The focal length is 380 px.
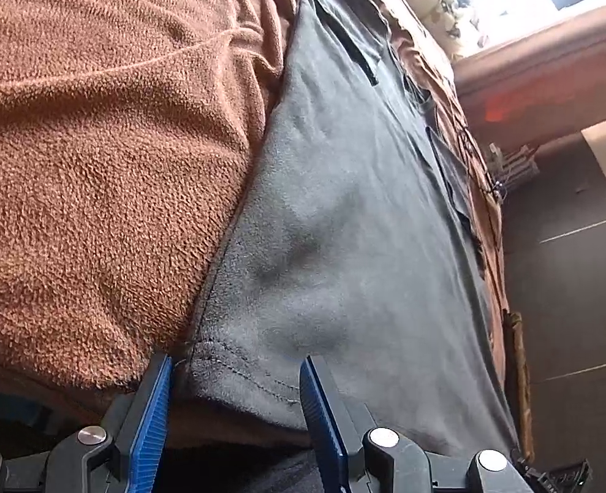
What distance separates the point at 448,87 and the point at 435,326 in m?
1.283

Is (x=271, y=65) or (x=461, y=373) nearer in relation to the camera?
(x=271, y=65)

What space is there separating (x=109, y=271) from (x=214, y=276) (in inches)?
1.47

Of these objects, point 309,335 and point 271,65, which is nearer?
point 309,335

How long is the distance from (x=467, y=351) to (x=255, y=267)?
305 mm

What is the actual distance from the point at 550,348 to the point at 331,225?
6.071ft

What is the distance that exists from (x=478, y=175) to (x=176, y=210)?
36.52 inches

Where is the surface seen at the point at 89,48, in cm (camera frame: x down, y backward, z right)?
(-7.9, -11.5, -7.8)

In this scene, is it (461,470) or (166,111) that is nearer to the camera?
(461,470)

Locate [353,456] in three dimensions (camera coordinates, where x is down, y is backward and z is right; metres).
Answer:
(0.043, -0.070, 0.012)

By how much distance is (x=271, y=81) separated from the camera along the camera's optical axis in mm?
221

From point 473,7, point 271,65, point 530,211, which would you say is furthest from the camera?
point 530,211

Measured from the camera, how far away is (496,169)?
1.705m

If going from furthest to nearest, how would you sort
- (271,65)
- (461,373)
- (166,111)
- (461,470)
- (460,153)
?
(460,153), (461,373), (271,65), (166,111), (461,470)

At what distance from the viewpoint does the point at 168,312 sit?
0.114 metres

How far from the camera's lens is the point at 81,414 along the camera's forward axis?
0.088m

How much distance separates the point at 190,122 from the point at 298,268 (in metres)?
0.078

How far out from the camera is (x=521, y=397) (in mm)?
706

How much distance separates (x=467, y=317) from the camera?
39.8cm

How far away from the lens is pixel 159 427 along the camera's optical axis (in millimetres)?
83

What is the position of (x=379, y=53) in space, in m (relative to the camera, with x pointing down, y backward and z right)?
(-0.315, -0.560, 0.138)

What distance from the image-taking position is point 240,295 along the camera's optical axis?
0.433 feet

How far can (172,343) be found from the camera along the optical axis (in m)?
0.112
